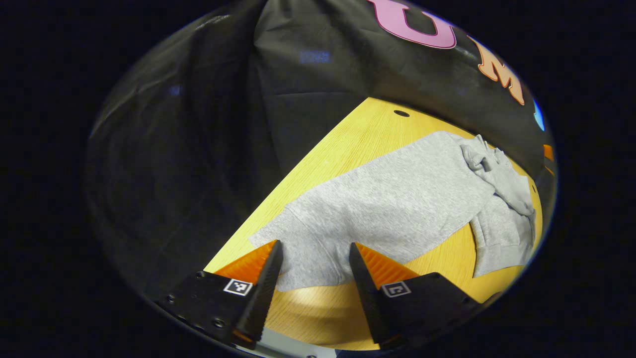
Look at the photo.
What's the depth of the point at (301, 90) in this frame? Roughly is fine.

It's about 47 centimetres away.

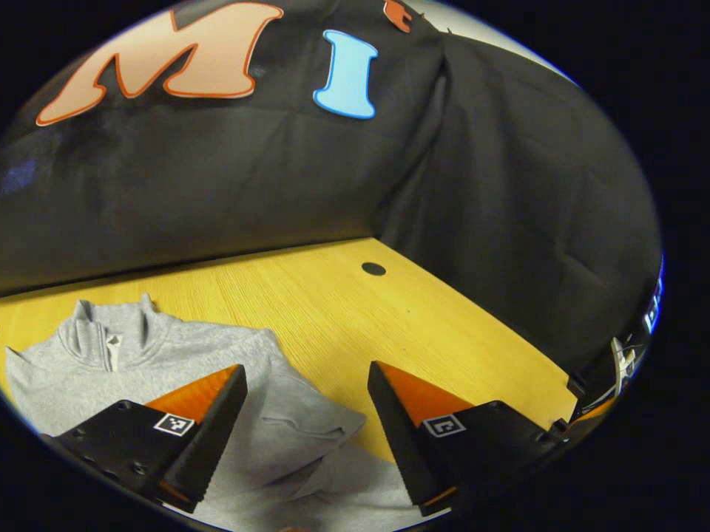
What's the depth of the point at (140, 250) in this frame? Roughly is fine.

It's about 24 centimetres away.

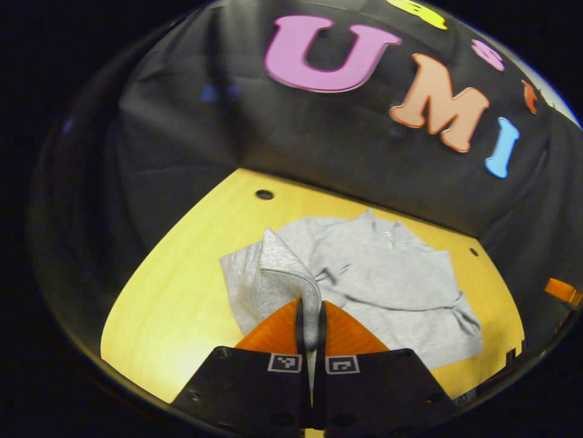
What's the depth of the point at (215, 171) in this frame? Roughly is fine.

It's about 56 centimetres away.

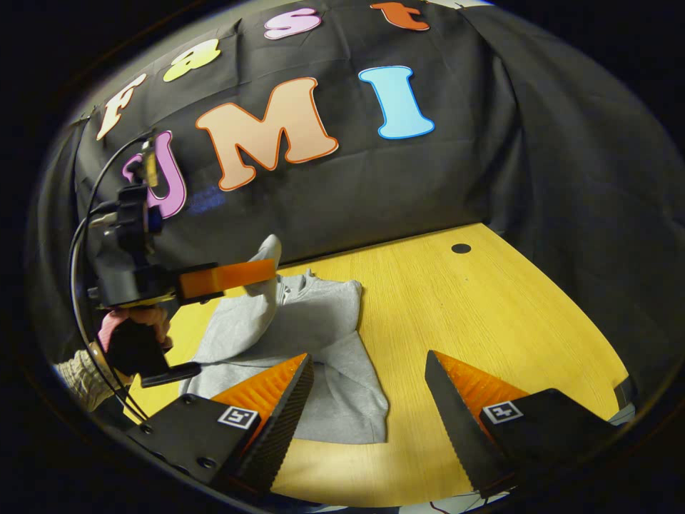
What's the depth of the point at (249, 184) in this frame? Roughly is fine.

It's about 63 centimetres away.

